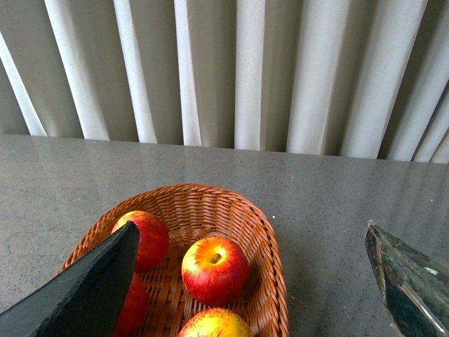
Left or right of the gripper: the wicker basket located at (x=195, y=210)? Left
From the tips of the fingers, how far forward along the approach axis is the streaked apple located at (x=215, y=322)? About 5.9 cm
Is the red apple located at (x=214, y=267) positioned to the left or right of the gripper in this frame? Left
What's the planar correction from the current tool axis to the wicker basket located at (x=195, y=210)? Left 5.3 cm, down 19.9 cm
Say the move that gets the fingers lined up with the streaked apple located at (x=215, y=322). Left 1.6 cm, down 15.1 cm
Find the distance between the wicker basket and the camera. About 43.4 cm
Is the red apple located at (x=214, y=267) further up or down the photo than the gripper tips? Down
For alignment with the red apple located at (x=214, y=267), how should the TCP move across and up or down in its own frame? Left 1.9 cm, down 15.9 cm
